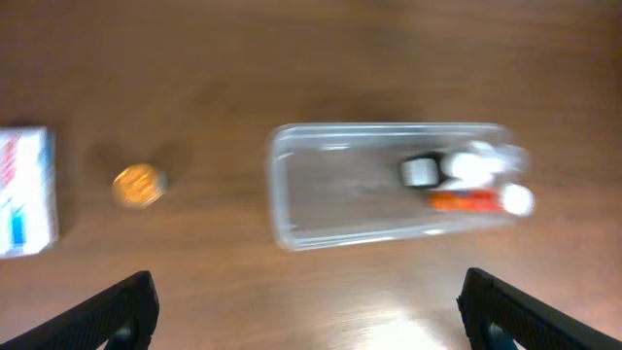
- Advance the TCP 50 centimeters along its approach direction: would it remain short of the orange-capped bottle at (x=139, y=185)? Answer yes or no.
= No.
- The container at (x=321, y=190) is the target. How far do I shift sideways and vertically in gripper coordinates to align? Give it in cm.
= 1.1 to the right, 14.0 down
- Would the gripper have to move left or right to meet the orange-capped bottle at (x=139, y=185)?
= left
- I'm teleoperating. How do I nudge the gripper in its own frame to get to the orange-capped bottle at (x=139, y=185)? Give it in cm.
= 18.2 to the left, 8.2 down, 22.1 forward
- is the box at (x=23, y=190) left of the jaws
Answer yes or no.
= Yes.
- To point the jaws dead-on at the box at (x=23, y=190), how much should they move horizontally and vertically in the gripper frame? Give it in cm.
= 29.1 to the left, 7.9 down
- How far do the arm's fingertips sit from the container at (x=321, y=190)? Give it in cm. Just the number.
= 34.7
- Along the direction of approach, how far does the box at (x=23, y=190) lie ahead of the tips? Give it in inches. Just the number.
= 8.0
